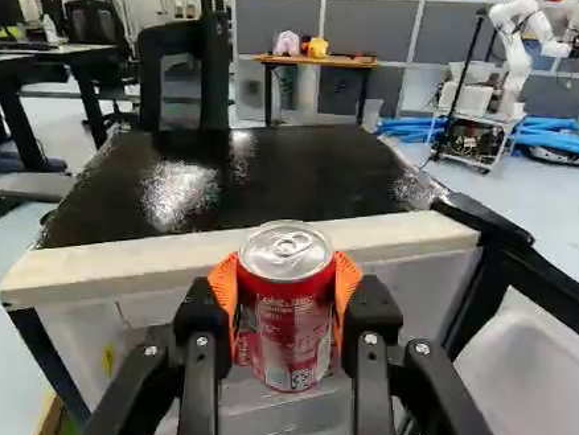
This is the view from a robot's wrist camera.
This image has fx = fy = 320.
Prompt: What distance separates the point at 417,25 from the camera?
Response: approximately 2.80 meters

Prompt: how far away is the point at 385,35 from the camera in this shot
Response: approximately 2.86 meters

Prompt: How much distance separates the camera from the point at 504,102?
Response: approximately 2.38 meters

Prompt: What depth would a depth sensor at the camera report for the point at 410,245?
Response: approximately 0.31 meters

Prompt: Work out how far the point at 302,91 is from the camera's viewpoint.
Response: approximately 3.32 meters

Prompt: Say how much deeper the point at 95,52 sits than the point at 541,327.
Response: approximately 1.60 meters

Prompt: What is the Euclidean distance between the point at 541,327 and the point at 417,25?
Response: approximately 3.24 meters

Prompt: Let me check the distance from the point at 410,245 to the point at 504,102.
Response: approximately 2.71 meters

